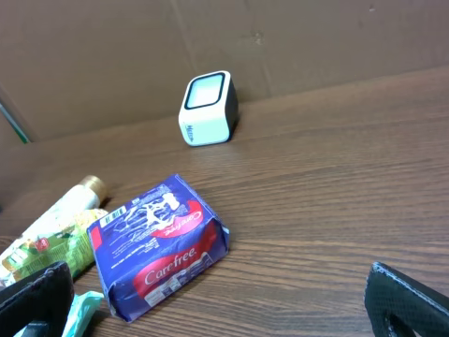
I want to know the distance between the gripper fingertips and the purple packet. About 21.0 cm.
